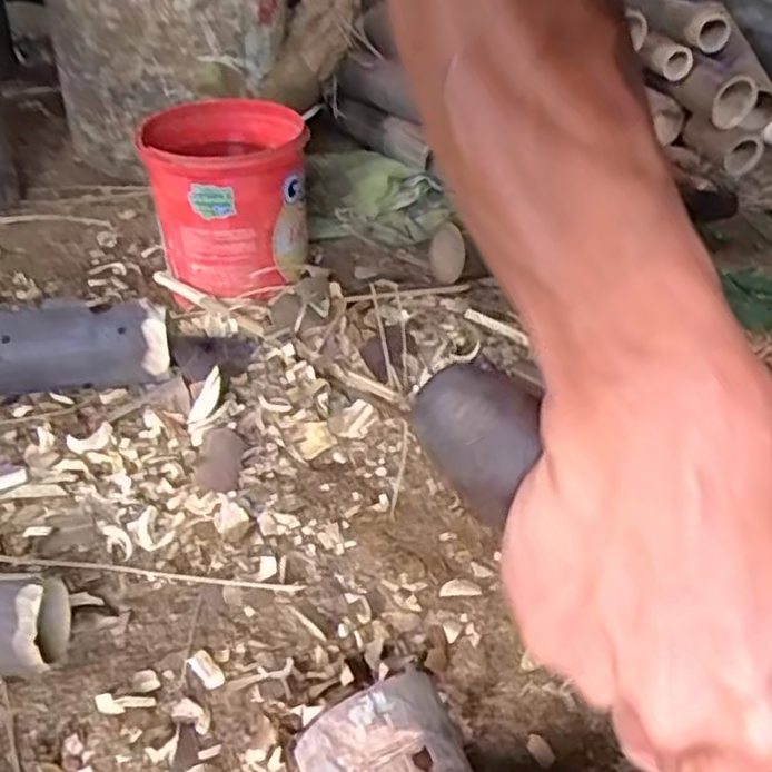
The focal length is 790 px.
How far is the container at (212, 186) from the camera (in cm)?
71.5
